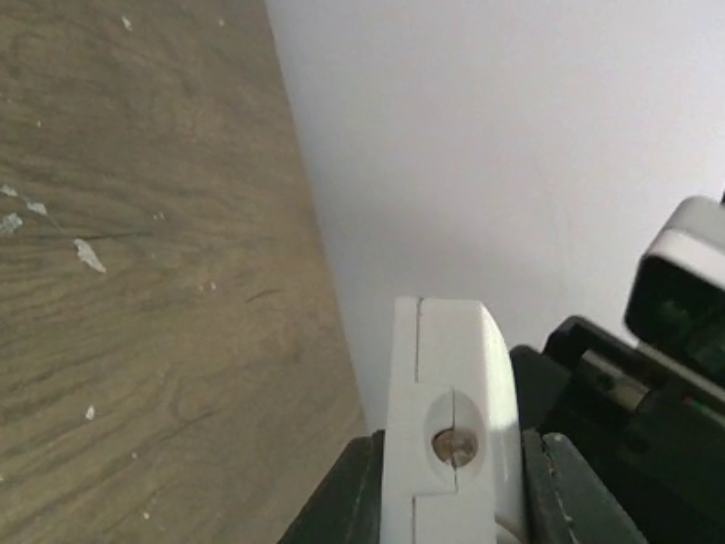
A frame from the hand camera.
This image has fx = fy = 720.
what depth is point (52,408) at around 301 mm
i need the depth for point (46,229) around 322 mm
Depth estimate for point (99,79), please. around 392 mm
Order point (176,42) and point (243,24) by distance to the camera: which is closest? point (176,42)
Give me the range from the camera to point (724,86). around 700 mm
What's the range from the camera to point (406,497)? around 78 mm
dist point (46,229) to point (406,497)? around 284 mm
